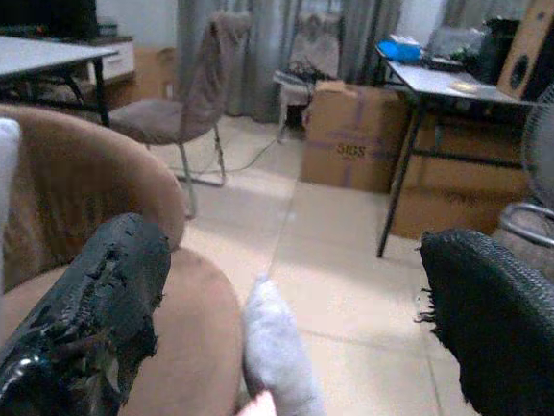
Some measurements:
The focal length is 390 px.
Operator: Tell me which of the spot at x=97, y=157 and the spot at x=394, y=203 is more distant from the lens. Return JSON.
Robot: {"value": "spot at x=394, y=203"}
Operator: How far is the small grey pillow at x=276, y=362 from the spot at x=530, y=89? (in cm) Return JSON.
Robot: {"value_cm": 120.3}
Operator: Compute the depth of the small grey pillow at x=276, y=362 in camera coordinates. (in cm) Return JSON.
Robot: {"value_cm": 73.1}
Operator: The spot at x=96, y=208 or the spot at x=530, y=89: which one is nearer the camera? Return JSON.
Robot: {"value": "spot at x=96, y=208"}
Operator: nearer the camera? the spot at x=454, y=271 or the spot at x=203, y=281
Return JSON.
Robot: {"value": "spot at x=454, y=271"}
